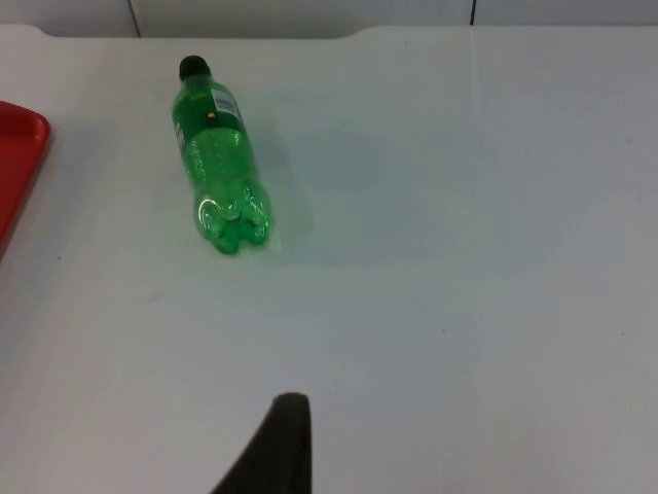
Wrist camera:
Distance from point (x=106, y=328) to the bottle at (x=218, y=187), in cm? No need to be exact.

about 14 centimeters

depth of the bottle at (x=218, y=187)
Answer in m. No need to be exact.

about 0.49 meters

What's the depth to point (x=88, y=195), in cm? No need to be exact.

about 57 centimeters

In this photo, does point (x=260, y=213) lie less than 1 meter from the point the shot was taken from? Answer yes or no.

yes

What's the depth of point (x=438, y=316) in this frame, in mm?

about 470 millimeters

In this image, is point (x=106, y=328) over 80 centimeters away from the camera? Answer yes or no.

no

